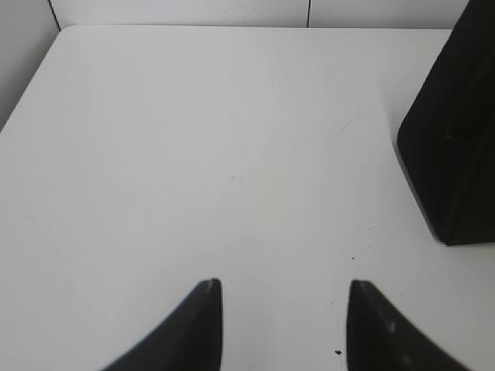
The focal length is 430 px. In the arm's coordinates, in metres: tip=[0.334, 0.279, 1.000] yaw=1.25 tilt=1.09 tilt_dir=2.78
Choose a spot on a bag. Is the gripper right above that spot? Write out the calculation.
Bag: at (478, 132)
Going straight down, the gripper lands: below the image
Offset right in the image: about 0.161 m
Offset up in the image: about 0.210 m
Image right, in the arm's axes = (cos(yaw), sin(yaw)) = (cos(1.25), sin(1.25)) = (0.315, 0.949)
Image up, in the arm's axes = (-sin(yaw), cos(yaw)) = (-0.949, 0.315)
Move = offset right * image right + offset up * image up = 0.161 * (0.315, 0.949) + 0.210 * (-0.949, 0.315) = (-0.149, 0.219) m
New position = tip + move = (0.334, 0.279) + (-0.149, 0.219) = (0.185, 0.498) m
Distance to move = sqrt((-0.149)^2 + 0.219^2) = 0.265 m
Lined up (within 0.02 m)? 0.265 >= 0.02, so no
